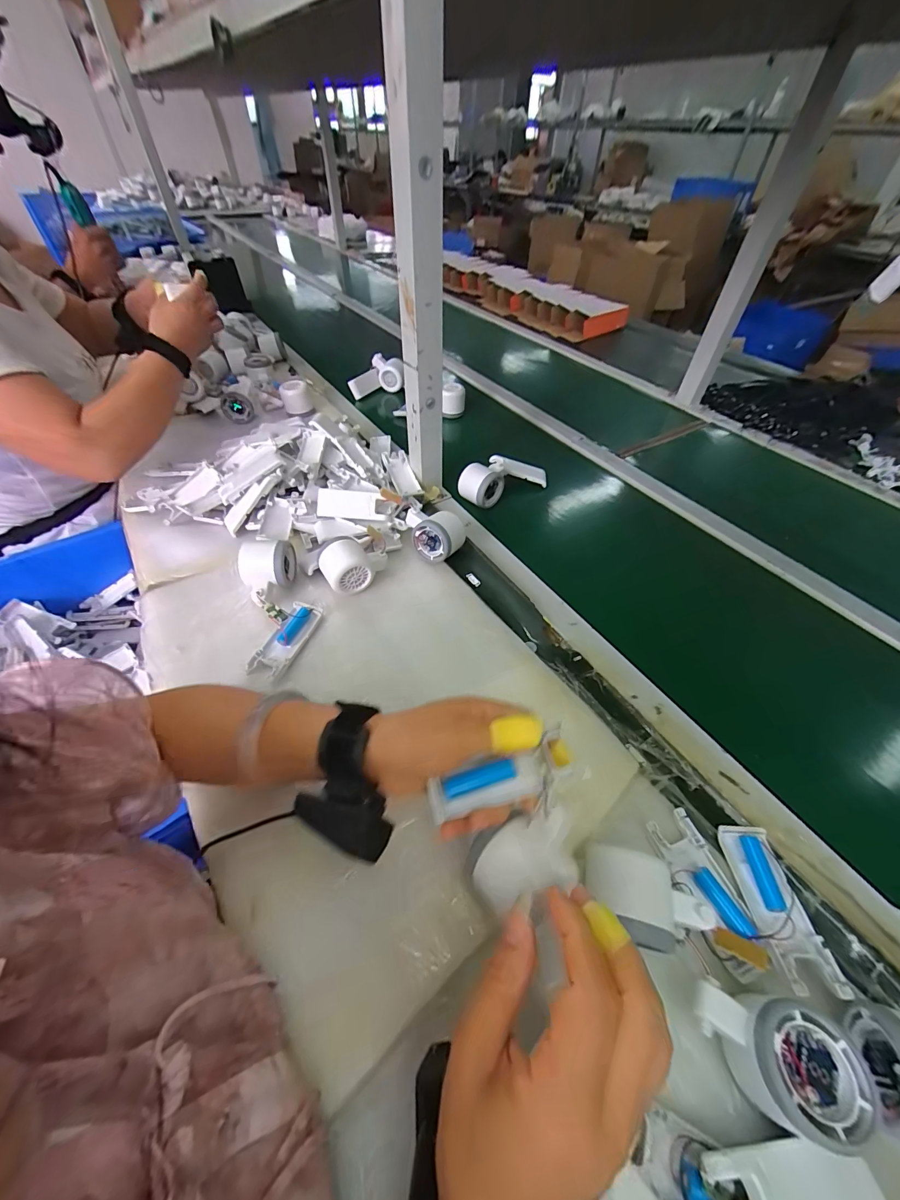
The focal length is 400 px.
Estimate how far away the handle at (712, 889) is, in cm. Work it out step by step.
Edge pixels: (654, 825), (744, 983)
Real span ≈ 14.0 cm
Apparent span = √((744 - 654)² + (983 - 825)²) = 182 px
Depth = focal length · real span / apparent span = 400 · 14.0 / 182 = 30.8 cm
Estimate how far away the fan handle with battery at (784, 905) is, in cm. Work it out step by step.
Edge pixels: (744, 827), (841, 1000)
Real span ≈ 15.2 cm
Apparent span = √((841 - 744)² + (1000 - 827)²) = 198 px
Depth = focal length · real span / apparent span = 400 · 15.2 / 198 = 30.7 cm
